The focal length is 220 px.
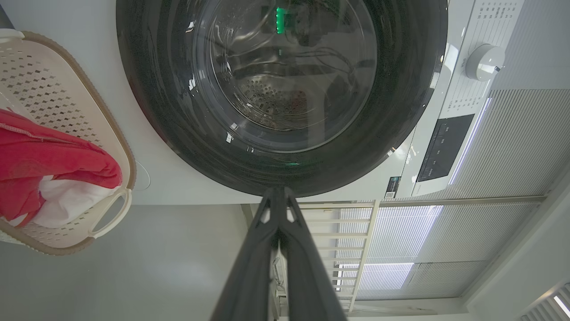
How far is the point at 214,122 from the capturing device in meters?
0.416

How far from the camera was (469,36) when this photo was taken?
33.0cm

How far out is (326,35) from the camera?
1.190 ft

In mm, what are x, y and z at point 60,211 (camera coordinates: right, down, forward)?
(-380, 92, 351)

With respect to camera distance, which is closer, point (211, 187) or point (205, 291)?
point (211, 187)

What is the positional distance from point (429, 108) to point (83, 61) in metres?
0.623

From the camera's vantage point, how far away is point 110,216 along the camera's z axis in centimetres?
39.9

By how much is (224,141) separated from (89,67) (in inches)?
10.55

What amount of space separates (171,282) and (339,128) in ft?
2.606

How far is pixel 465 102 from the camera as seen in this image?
0.391 metres

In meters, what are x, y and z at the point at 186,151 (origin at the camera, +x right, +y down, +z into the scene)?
(-0.186, -0.010, 0.410)

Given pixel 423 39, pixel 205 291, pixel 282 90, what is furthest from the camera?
pixel 205 291

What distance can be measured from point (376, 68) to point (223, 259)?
4.168 ft

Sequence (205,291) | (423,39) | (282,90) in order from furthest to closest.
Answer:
(205,291)
(282,90)
(423,39)

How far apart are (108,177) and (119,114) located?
0.408 feet

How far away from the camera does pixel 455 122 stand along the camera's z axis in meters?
0.413

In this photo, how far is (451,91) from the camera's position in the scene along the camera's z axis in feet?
1.239

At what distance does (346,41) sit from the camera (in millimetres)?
356

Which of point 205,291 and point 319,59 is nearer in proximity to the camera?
point 319,59

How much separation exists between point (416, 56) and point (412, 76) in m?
0.029

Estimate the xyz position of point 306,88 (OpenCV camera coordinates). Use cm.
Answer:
(4.2, -13.0, 41.4)

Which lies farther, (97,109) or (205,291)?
(205,291)

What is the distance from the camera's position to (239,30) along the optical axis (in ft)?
1.232
